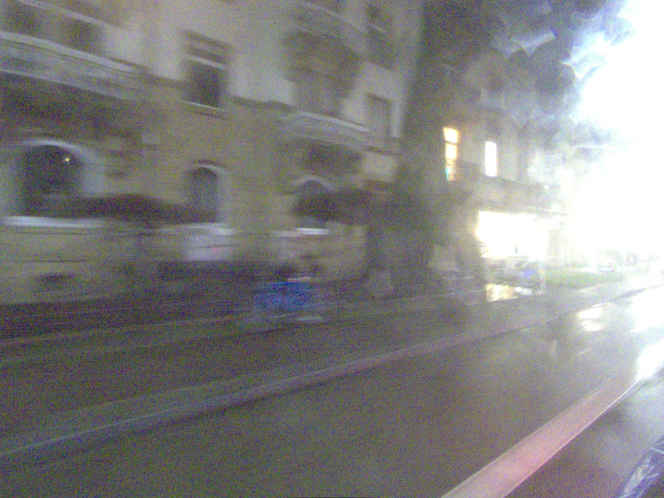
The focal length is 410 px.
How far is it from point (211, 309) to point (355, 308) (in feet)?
8.75

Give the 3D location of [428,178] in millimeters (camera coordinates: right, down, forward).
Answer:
(2435, -1696, 10303)

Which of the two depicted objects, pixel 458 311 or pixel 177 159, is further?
pixel 177 159

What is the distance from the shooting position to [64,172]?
14387mm

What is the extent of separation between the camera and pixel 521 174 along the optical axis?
998 inches

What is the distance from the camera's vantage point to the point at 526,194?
82.3 feet

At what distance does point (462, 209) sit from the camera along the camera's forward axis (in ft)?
68.1

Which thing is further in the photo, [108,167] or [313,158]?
[313,158]

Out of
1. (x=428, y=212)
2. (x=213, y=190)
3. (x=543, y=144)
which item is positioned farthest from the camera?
(x=543, y=144)

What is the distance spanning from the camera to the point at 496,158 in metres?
23.3

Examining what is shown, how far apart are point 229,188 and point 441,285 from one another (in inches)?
275

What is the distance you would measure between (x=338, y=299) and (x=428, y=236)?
325cm

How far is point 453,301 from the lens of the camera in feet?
32.9

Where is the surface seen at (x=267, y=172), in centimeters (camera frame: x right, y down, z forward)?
(-210, -241, 1351)

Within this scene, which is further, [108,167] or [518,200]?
[518,200]

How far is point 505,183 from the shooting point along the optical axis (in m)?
23.2

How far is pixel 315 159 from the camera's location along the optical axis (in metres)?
14.4

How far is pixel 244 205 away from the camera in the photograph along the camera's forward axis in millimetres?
13237

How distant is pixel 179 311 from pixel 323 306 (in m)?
2.44

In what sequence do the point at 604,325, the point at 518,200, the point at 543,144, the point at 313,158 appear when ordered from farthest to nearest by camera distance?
the point at 543,144, the point at 518,200, the point at 313,158, the point at 604,325

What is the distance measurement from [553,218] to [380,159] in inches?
639

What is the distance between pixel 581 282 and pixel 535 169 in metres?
12.2

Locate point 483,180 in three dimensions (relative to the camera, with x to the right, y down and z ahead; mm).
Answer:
(8062, -3526, 21894)
